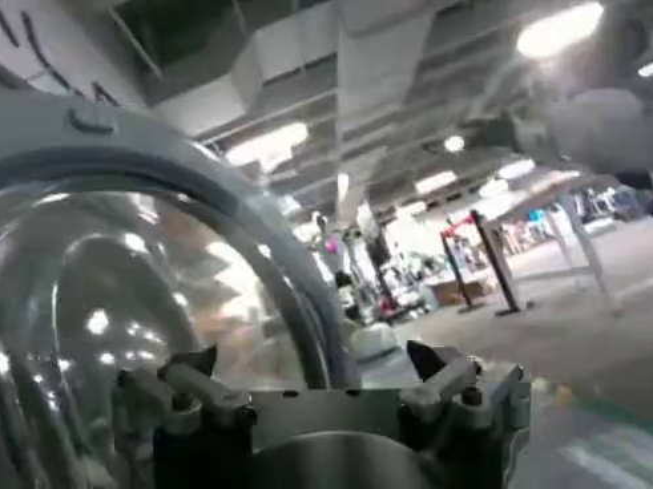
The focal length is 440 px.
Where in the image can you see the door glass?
[71, 332]

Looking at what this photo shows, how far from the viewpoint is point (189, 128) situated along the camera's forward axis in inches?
217.91

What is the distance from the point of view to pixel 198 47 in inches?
191.19

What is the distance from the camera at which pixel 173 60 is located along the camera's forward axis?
485.3 centimetres

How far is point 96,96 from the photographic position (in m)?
3.267
